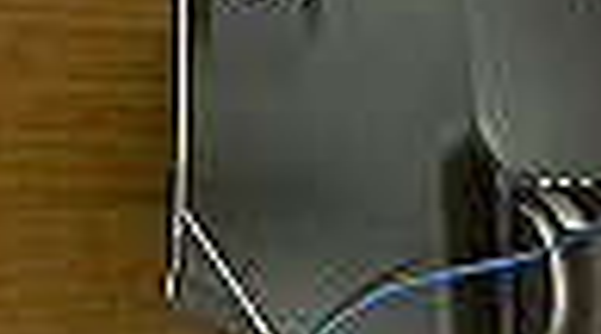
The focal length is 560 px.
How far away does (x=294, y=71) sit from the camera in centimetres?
43.3

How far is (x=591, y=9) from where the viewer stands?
51.1cm

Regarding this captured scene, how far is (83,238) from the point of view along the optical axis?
0.681m

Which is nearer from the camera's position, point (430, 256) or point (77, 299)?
point (430, 256)

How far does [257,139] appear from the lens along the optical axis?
42.3 cm

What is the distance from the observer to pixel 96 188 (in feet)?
2.255

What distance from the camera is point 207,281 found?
406mm

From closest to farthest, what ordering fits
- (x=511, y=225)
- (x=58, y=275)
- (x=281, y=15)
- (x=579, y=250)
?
(x=579, y=250) < (x=511, y=225) < (x=281, y=15) < (x=58, y=275)

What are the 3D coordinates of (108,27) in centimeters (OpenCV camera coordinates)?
(-21.7, -16.2, 68.9)

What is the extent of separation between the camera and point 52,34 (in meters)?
0.686

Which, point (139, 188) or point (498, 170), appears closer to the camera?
point (498, 170)

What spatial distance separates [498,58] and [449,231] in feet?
0.575

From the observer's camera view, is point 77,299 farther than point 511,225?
Yes

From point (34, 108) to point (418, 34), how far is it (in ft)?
1.501

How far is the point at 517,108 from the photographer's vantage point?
474mm

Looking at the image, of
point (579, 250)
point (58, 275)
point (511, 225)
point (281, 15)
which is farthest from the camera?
point (58, 275)

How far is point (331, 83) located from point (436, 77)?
86 millimetres

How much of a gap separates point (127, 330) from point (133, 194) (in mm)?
154

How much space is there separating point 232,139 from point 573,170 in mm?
292

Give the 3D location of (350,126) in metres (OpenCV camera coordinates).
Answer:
(0.039, -0.031, 0.429)

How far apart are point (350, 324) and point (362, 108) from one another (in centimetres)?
16.1

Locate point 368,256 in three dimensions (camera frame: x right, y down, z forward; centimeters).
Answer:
(5.0, 6.6, 40.9)

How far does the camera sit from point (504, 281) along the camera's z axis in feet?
1.230
